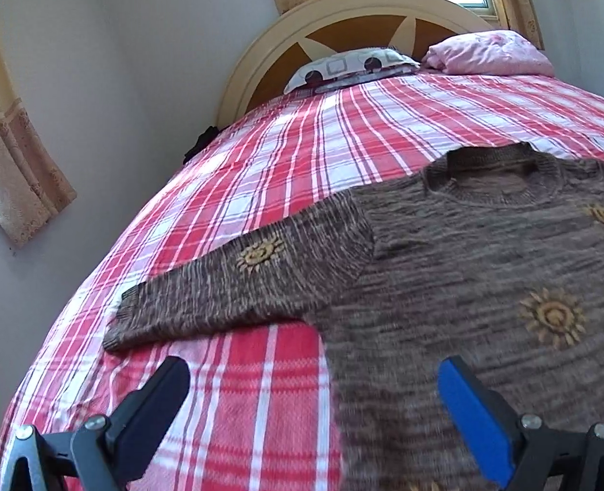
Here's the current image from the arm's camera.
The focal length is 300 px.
depth at point (295, 446): 6 in
the brown knitted sweater at (491, 283) observed depth: 7 in
point (132, 411) z-depth: 3 in
